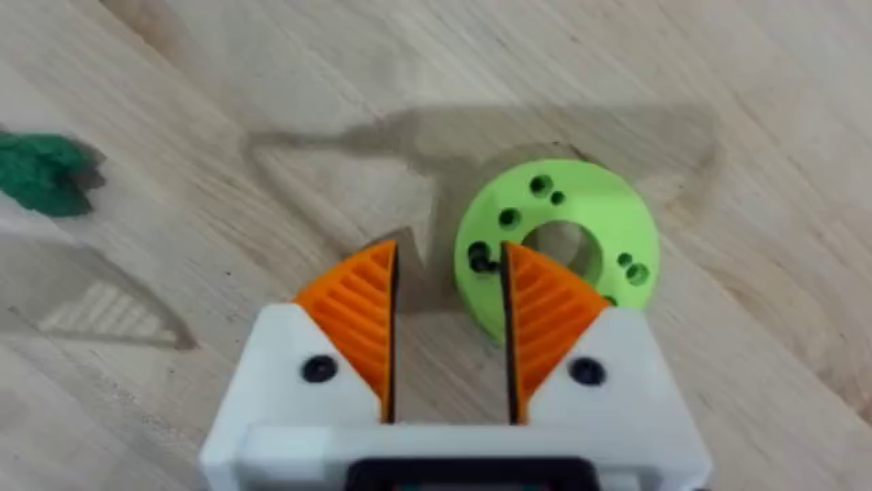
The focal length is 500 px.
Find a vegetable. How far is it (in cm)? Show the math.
Position in the image: (49, 172)
Opposite edges: (44, 213), (48, 135)
Span in pixels = sqrt((48 - 44)**2 + (213 - 135)**2) = 78 px
Physical span ~ 3.3 cm
Depth = focal length * physical span / span in pixels = 500 * 3.3 / 78 = 21.2 cm
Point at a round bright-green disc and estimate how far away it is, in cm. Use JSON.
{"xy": [598, 233], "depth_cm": 21.3}
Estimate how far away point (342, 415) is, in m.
0.12
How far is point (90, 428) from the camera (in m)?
0.24
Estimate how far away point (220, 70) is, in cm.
22.0
